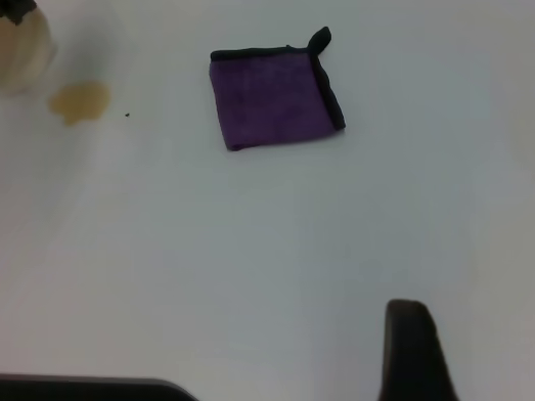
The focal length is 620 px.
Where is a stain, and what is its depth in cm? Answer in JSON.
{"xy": [79, 101], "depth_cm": 59.3}
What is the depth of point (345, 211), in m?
0.533
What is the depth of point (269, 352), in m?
0.470
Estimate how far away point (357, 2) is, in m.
0.666
